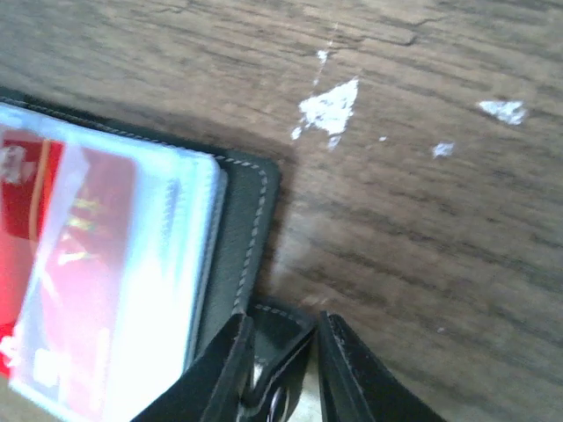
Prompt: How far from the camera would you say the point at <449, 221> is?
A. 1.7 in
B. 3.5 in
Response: B

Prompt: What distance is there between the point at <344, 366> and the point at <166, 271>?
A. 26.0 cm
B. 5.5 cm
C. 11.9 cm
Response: B

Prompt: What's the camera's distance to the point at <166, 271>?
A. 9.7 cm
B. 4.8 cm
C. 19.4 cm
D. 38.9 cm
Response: A

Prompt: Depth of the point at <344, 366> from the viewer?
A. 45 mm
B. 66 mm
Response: B

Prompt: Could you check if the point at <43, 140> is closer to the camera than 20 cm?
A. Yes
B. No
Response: A

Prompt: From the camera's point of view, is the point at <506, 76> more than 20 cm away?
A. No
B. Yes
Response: A

